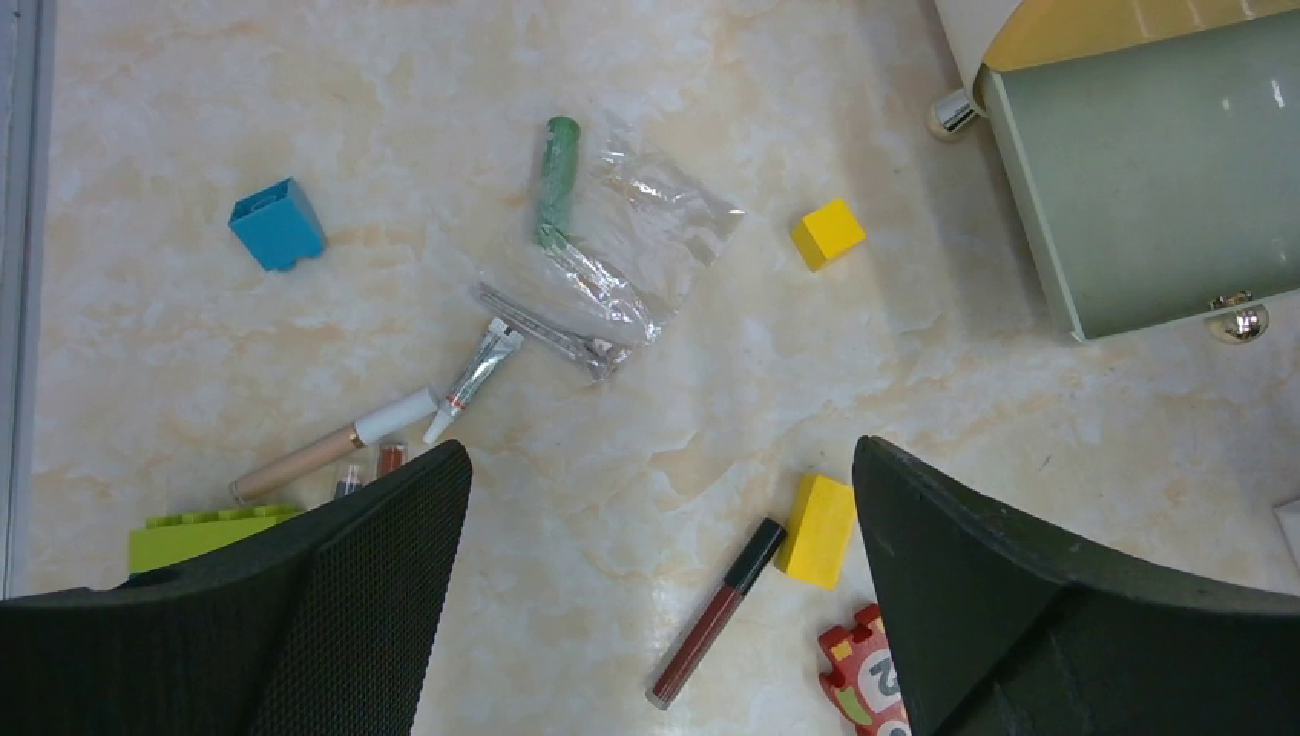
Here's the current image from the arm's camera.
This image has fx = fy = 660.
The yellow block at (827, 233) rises 26 mm from the work surface.
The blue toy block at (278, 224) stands 32 mm high.
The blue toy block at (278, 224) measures 36 mm across.
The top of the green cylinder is 17 mm above the work surface.
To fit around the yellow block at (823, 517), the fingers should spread 29 mm.
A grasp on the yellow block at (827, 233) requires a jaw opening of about 31 mm.
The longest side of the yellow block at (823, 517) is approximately 48 mm.
